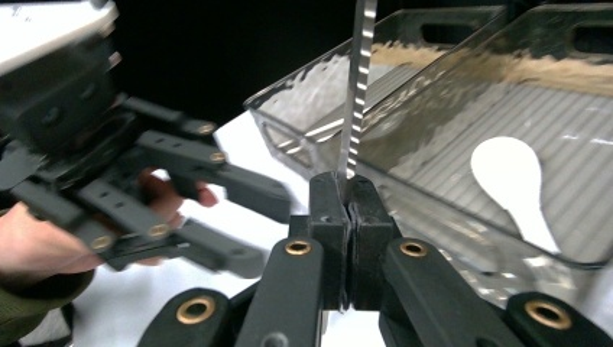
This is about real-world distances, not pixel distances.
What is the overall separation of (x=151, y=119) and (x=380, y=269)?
0.528 feet

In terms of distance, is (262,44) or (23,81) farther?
(262,44)

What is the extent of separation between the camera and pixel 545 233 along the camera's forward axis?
193 millimetres

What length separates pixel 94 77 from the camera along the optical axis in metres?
0.158

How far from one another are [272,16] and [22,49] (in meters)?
0.589

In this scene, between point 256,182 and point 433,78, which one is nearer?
point 256,182

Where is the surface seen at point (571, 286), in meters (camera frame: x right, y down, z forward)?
(0.116, 0.050, 0.136)

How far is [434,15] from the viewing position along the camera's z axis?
39.4 centimetres

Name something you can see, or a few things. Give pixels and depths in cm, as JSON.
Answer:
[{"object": "silver serrated metal knife", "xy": [359, 87], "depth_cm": 7.6}]

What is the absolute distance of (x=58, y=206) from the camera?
0.140 metres

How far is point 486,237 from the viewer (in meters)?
0.155

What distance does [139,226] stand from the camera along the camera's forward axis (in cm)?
13.4

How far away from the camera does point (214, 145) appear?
7.20 inches

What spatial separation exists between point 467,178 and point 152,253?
0.807 feet

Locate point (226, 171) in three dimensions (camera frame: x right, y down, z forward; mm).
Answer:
(-41, -1, 162)

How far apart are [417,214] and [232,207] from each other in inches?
8.30

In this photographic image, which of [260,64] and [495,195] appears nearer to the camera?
[495,195]

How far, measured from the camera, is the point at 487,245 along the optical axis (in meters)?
0.157
